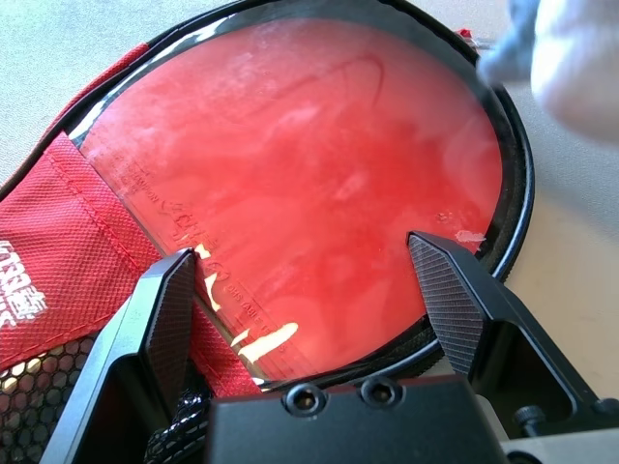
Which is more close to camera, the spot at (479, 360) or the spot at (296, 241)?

spot at (479, 360)

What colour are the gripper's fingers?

Black

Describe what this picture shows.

A black two-fingered gripper is over a rounded case with a clear window, through which a red ping-pong paddle face can be seen, and a blurry blue and white object is in the top right corner.

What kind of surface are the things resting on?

A plain, light-coloured surface

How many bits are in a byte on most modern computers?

Eight

